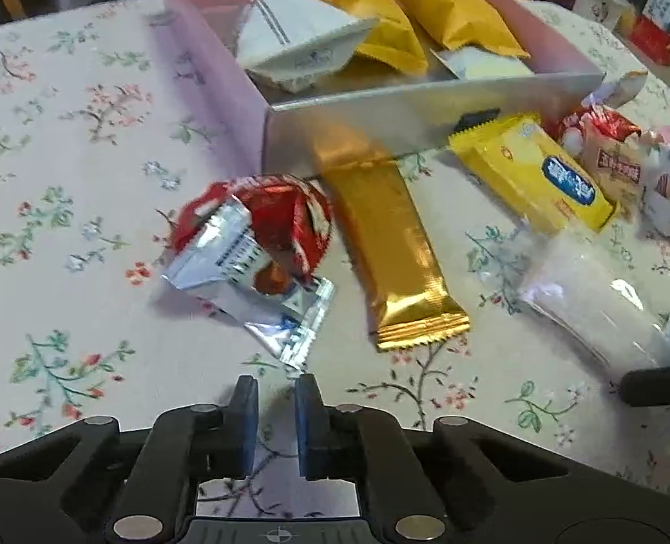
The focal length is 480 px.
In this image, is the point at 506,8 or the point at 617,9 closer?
the point at 506,8

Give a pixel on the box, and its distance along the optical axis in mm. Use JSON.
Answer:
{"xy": [408, 123], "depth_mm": 226}

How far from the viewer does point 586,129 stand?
0.820 feet

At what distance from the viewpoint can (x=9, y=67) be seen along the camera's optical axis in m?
0.25

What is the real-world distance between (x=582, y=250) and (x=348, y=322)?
10.6cm

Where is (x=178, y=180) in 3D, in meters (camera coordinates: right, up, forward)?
(-0.074, 0.044, 0.217)

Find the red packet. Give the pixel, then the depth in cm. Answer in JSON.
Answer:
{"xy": [260, 226], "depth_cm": 17.4}

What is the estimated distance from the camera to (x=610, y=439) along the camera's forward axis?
177 mm

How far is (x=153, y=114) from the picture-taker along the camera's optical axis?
241 mm

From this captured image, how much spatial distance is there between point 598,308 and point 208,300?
6.27 inches

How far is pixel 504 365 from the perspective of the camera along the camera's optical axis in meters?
0.19

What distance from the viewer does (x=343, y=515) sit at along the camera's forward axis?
14.8cm

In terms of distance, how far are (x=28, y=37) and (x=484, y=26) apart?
0.33 m

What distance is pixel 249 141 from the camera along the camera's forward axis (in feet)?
0.69

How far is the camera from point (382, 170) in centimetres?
23.3

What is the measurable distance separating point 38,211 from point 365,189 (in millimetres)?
155

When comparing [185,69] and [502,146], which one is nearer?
[502,146]

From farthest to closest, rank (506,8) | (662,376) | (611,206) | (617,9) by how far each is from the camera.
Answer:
(617,9), (506,8), (611,206), (662,376)

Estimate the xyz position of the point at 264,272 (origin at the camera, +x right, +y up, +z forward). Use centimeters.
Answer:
(-2.5, 0.0, 16.9)
